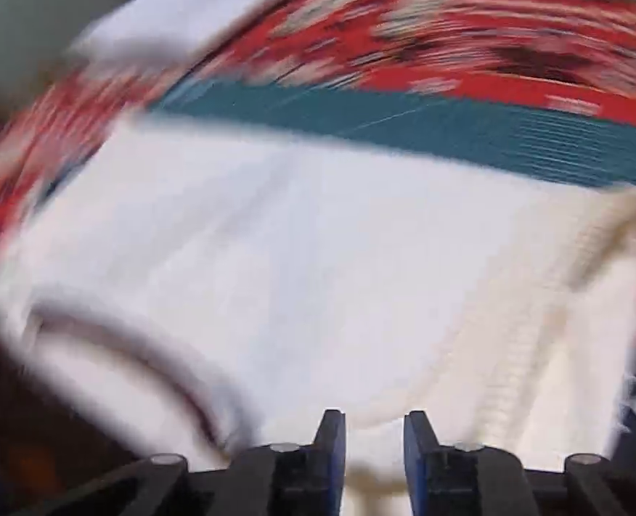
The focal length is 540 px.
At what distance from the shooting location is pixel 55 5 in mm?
1542

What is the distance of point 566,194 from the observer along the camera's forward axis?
267mm

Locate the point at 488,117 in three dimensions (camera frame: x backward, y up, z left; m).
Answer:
(-0.361, 0.101, -0.119)

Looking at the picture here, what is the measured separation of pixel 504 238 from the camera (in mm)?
259

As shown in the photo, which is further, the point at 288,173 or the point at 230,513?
the point at 288,173

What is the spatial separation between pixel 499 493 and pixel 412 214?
8.95 inches

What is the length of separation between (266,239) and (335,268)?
5.3 cm

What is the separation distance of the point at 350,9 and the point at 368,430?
51.3 centimetres

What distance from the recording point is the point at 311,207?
320 mm

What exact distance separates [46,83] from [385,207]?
1.73 meters

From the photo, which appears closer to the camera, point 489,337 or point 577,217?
point 489,337

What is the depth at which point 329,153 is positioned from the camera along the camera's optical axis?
13.89 inches

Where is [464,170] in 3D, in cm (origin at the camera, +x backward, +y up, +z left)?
(-31.0, 5.3, -8.6)

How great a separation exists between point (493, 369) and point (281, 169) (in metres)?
0.20

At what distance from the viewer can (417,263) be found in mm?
266

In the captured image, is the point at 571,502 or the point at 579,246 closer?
the point at 571,502

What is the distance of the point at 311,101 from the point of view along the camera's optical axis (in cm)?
43.8

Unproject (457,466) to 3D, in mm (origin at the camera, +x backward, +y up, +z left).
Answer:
(-91, -38, -25)

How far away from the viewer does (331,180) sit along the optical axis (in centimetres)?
33.2

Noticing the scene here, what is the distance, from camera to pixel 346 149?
0.35m

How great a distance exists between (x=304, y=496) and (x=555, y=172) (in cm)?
27.9

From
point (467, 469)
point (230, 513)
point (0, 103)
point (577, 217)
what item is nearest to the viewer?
point (230, 513)

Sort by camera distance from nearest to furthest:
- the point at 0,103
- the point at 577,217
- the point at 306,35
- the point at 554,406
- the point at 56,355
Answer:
1. the point at 554,406
2. the point at 577,217
3. the point at 56,355
4. the point at 306,35
5. the point at 0,103
